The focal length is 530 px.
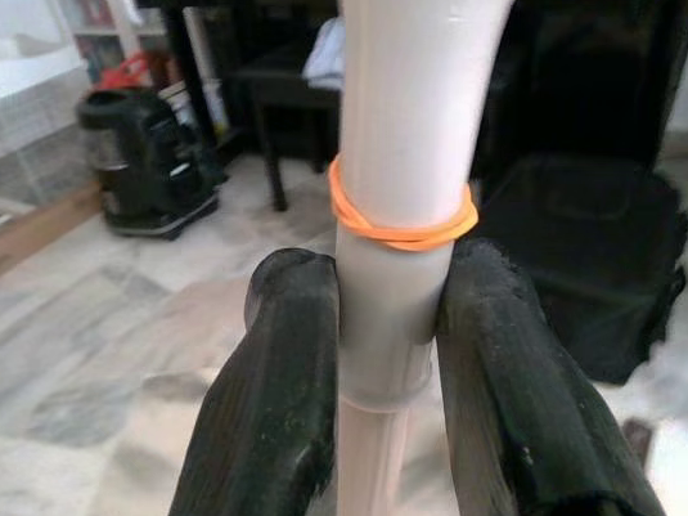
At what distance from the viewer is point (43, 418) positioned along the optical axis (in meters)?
1.047

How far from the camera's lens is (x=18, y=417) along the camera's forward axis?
1.057 meters

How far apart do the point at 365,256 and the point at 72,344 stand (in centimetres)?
130.1

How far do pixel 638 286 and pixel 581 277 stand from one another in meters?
0.086

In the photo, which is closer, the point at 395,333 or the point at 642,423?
the point at 395,333

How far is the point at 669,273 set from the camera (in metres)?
0.885

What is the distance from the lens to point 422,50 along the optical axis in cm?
6.4

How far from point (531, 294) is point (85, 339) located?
129.9 centimetres

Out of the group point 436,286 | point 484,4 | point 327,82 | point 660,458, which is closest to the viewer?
point 484,4

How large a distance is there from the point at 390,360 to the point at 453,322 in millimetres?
20

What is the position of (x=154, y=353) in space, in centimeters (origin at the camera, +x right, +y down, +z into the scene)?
(-41.0, 20.6, 115.5)

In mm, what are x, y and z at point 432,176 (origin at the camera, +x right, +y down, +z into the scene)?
(13, -12, 75)

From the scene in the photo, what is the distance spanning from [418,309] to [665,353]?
1122mm

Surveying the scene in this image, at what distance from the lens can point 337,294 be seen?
88mm

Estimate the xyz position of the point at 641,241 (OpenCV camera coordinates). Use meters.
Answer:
(0.530, -0.030, 0.925)

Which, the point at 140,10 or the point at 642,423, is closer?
the point at 642,423

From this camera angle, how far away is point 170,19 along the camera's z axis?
1446 mm

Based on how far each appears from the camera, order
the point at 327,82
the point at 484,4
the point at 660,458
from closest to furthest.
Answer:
the point at 484,4 → the point at 660,458 → the point at 327,82

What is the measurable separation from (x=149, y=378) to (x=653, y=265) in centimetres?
97.9

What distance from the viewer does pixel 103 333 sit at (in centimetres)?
122.5

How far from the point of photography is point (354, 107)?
2.85 inches

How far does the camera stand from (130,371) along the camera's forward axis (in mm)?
1122

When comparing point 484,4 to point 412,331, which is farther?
point 412,331
